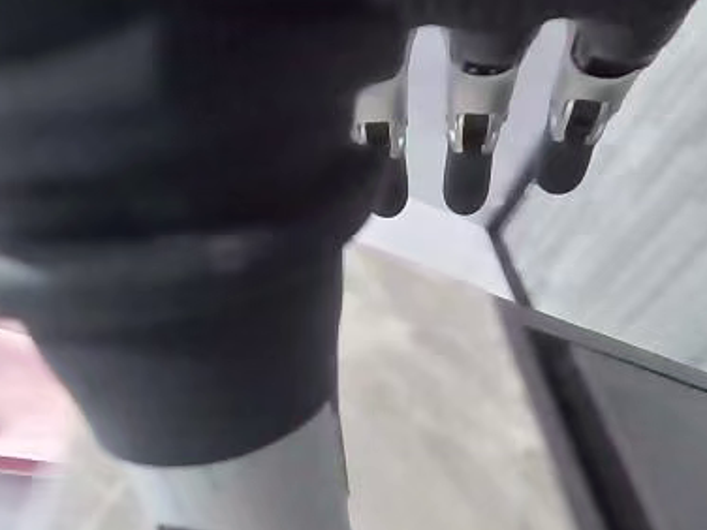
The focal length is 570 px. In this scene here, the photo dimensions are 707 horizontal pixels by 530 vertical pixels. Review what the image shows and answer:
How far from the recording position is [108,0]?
4.5 cm

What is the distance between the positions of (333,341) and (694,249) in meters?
1.154

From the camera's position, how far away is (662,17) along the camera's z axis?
0.083 m

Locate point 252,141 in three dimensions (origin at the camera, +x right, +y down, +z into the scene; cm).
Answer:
(-0.8, -1.0, 5.0)

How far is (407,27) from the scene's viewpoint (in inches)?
2.73

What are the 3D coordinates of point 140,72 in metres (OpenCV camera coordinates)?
(-0.016, -0.014, 0.045)

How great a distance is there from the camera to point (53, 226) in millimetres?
51

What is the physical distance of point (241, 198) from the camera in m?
0.051

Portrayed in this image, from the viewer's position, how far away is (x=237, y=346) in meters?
0.053

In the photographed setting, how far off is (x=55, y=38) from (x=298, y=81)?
1.8 cm

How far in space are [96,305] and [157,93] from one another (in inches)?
0.76

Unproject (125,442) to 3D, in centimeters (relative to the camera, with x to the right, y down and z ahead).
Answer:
(-2.3, 1.8, 5.7)

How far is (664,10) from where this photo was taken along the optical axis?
81 millimetres

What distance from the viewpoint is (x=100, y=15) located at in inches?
1.77

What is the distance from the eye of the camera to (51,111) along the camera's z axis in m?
0.047
